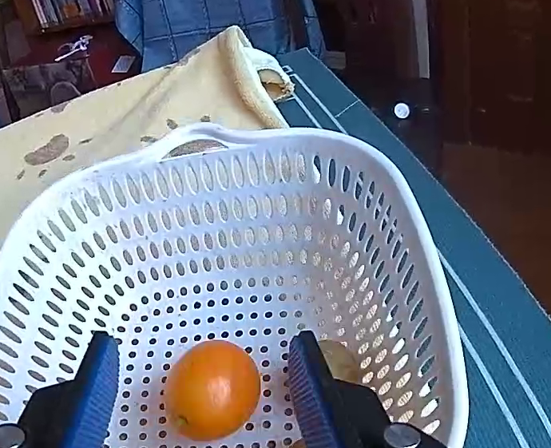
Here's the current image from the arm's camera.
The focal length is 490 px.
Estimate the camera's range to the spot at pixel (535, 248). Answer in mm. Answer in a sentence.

The range from the camera to the spot at pixel (535, 248) is 1139 millimeters.

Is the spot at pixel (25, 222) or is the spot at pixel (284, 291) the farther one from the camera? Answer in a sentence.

Ranking the spot at pixel (25, 222) and the spot at pixel (284, 291) by depth, the farther comes out as the spot at pixel (284, 291).

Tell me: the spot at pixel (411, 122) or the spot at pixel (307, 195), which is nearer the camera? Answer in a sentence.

Comparing how far the spot at pixel (411, 122) and the spot at pixel (307, 195) are from the camera, the nearer is the spot at pixel (307, 195).

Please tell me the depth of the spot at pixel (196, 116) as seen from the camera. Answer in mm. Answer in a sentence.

Judging by eye, the spot at pixel (196, 116) is 385 millimeters from the camera.

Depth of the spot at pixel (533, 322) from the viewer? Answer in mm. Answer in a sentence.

In camera coordinates, the spot at pixel (533, 322) has a depth of 215 millimeters.

